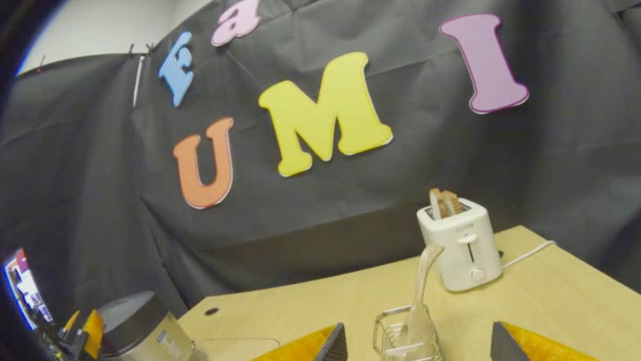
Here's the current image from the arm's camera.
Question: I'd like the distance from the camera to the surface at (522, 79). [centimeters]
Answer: Roughly 57.6 centimeters.

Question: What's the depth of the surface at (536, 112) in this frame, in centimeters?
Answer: The surface at (536, 112) sits about 57.6 centimeters away.

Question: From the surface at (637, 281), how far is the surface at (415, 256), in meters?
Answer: 0.709 meters

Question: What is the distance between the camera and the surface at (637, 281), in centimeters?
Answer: Roughly 42.2 centimeters from the viewpoint.

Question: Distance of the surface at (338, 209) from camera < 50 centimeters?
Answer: no

